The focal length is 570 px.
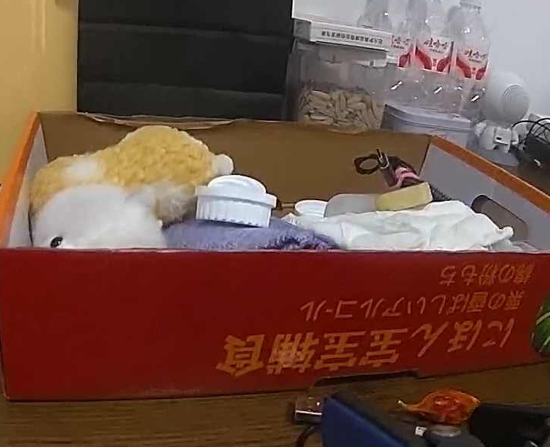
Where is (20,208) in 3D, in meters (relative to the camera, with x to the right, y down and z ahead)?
(-0.113, -0.008, 0.238)

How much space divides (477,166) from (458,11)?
1.359 feet

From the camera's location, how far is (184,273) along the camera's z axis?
0.20 m

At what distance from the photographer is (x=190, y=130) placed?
41.2 centimetres

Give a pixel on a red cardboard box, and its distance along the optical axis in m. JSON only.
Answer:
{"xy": [297, 321], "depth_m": 0.225}

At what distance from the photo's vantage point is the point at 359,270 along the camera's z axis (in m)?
0.22

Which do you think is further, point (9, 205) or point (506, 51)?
point (506, 51)

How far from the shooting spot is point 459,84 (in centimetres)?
73.9

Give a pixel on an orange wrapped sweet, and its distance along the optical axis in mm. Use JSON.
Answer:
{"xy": [441, 406], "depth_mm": 239}

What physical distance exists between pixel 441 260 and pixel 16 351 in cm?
17.5

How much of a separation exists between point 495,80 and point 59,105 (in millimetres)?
599

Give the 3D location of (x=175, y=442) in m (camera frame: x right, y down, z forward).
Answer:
(-0.036, 0.083, 0.205)

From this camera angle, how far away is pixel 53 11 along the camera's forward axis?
0.40 metres

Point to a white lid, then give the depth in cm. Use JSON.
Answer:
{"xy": [233, 199], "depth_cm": 27.4}

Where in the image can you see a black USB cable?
(312, 412)

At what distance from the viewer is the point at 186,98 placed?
58.5 centimetres

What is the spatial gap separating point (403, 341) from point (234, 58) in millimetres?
414

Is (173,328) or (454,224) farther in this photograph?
(454,224)

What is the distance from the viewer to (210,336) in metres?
0.22

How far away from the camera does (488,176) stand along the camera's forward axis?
0.41 m

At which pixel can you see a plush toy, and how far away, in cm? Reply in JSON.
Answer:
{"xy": [121, 190], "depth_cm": 25.3}

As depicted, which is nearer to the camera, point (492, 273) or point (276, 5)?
point (492, 273)
